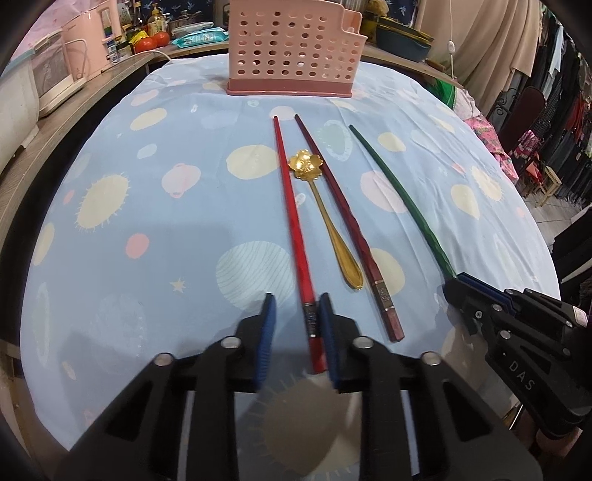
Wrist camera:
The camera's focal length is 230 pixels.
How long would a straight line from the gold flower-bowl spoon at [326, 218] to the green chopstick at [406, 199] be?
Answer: ~7.9cm
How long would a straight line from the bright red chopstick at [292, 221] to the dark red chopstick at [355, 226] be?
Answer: ~4.4cm
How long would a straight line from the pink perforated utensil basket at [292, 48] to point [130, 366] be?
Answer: ~34.6cm
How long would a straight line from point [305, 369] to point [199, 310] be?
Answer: ~6.7cm
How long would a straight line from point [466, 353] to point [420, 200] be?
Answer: ~13.6cm
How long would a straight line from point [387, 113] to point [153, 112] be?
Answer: ~32.0cm
